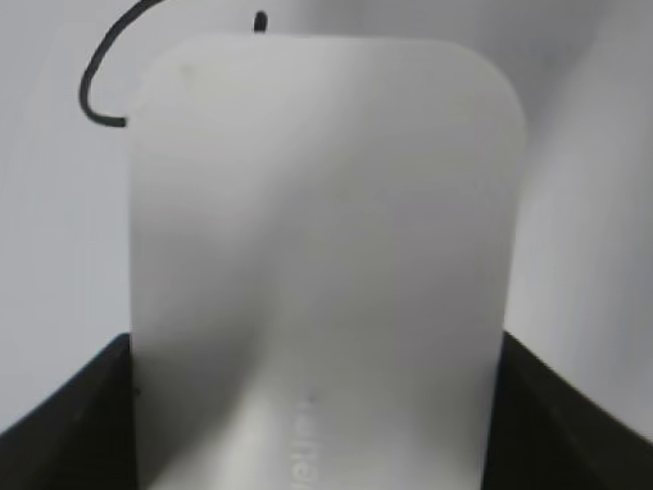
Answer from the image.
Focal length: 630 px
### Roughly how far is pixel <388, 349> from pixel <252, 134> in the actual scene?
The direct distance between pixel <388, 349> and pixel <252, 134> works out to 41 millimetres.

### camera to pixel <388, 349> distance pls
The distance between the lens and pixel <388, 349> is 104 millimetres.

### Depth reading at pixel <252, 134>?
Seen from the camera, pixel <252, 134> lies at a depth of 96 millimetres.

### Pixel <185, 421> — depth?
Relative to the camera, pixel <185, 421> sits at a depth of 106 millimetres.

